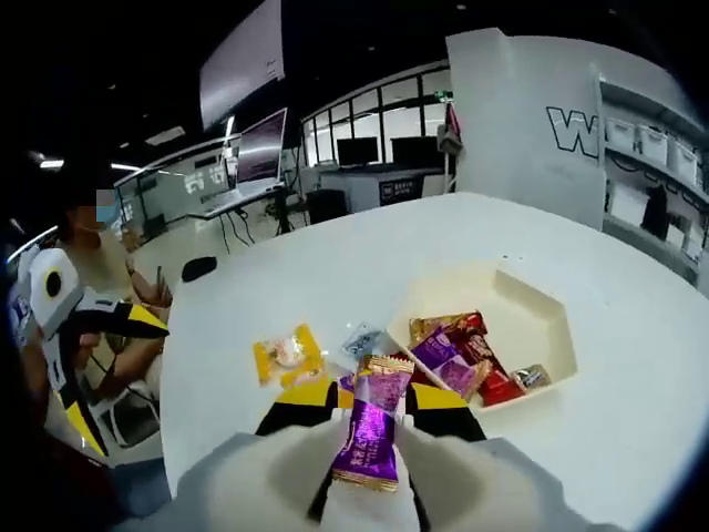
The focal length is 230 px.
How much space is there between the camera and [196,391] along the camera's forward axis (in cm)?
18.7

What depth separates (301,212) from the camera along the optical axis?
3.90 m

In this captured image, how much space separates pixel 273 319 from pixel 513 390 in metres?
0.30

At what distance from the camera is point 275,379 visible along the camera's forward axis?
0.690 feet

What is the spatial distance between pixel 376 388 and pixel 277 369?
0.441 feet

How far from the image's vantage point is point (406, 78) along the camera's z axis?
8.856ft

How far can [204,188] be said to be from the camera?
426.6 cm

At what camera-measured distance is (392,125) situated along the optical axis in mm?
3442

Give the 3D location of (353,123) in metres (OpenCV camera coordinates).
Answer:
(-0.289, -3.188, 4.081)

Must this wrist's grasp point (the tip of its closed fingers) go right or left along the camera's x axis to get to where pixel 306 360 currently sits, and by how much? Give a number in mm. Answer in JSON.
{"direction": "left", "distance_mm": 74}

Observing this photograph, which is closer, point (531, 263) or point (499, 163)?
point (531, 263)

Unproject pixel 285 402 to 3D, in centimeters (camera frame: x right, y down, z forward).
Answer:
(-3.3, 5.0, 8.0)

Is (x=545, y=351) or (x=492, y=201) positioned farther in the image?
(x=492, y=201)

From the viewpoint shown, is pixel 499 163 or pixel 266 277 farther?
pixel 499 163

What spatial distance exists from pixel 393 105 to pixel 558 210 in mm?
3136

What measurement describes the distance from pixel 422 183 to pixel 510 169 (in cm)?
95.8

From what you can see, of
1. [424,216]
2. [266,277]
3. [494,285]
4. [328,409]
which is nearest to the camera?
[328,409]

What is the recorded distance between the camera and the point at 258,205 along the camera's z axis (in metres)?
4.18

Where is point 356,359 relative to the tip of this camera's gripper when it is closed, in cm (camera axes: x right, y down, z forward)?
(-2.3, 2.4, 8.7)

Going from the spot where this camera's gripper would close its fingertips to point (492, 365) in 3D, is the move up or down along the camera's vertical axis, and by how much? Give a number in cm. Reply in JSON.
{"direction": "down", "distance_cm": 2.4}

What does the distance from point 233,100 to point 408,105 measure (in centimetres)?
353.2

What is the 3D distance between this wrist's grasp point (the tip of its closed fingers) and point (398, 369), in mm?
12

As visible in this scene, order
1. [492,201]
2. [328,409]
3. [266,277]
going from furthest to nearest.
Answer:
[492,201]
[266,277]
[328,409]

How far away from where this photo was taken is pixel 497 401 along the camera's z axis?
15.5 centimetres

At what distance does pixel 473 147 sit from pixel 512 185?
0.57 m

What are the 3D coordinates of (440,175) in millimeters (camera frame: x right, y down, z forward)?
(803, -1129, 2333)

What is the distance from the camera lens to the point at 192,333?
273 mm
